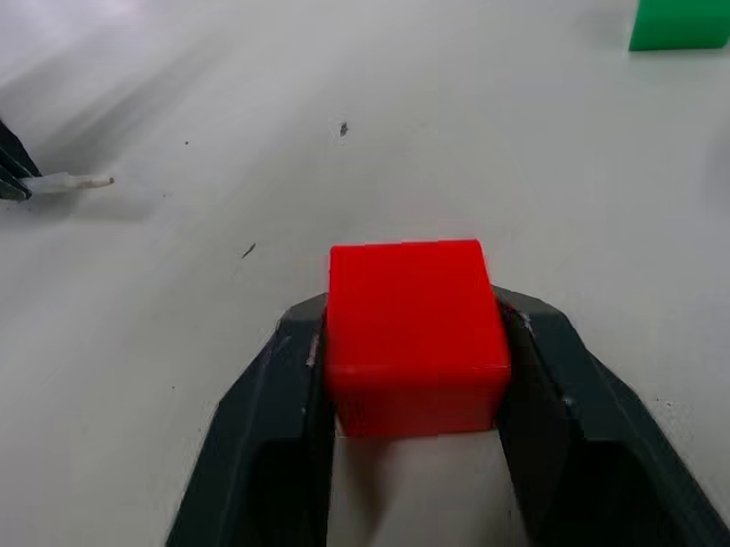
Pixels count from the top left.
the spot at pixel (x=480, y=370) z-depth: 7.1 cm
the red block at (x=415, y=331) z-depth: 7.7 cm
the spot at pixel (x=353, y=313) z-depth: 8.0 cm
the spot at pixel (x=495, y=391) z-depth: 7.4 cm
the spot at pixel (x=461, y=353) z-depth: 7.3 cm
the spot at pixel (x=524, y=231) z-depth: 11.6 cm
